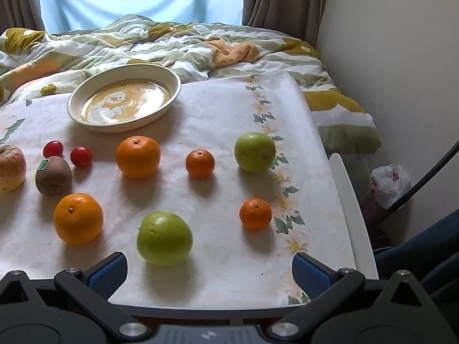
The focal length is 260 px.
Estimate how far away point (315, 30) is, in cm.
114.5
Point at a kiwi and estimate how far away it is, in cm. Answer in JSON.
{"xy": [52, 179], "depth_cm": 28.0}
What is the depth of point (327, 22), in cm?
100.8
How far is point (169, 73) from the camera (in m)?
0.428
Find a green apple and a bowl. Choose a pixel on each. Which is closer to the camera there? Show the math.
Green apple: at (164, 240), depth ≈ 22.6 cm
Bowl: at (126, 98), depth ≈ 42.2 cm
Compare the depths: 22.6 < 42.2
Closer: green apple
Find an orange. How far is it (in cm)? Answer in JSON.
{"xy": [77, 215], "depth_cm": 23.9}
